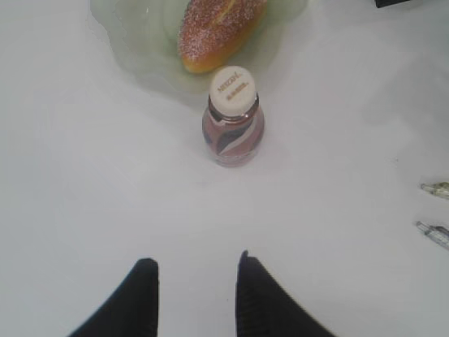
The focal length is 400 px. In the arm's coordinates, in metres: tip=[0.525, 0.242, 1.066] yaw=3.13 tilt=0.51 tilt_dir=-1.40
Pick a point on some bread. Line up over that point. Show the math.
Bread: at (217, 26)
Going straight down, the gripper lands at: (221, 250)
Error right in the picture: about -0.002 m
Error up in the picture: about 0.215 m
Picture right, in the arm's axes = (cos(yaw), sin(yaw)) = (cos(3.13), sin(3.13)) = (-1.000, 0.012)
Picture up, in the arm's axes = (-sin(yaw), cos(yaw)) = (-0.012, -1.000)
Move = error right * picture right + error up * picture up = -0.002 * (-1.000, 0.012) + 0.215 * (-0.012, -1.000) = (-0.001, -0.215) m
Goal = tip + move = (0.525, 0.242) + (-0.001, -0.215) = (0.524, 0.027) m
Length of the move = sqrt((-0.001)^2 + (-0.215)^2) = 0.215 m
Lined up before the move (within 0.02 m)? 0.215 >= 0.02, so no
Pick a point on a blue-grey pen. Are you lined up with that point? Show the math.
Blue-grey pen: at (437, 233)
Going straight down, the gripper lands at: (221, 250)
Error right in the picture: about 0.211 m
Error up in the picture: about 0.019 m
Picture right, in the arm's axes = (cos(yaw), sin(yaw)) = (cos(3.13), sin(3.13)) = (-1.000, 0.012)
Picture up, in the arm's axes = (-sin(yaw), cos(yaw)) = (-0.012, -1.000)
Move = error right * picture right + error up * picture up = 0.211 * (-1.000, 0.012) + 0.019 * (-0.012, -1.000) = (-0.211, -0.016) m
Goal = tip + move = (0.525, 0.242) + (-0.211, -0.016) = (0.314, 0.226) m
Length of the move = sqrt((-0.211)^2 + (-0.016)^2) = 0.212 m
Lined up (within 0.02 m)? 0.212 >= 0.02, so no
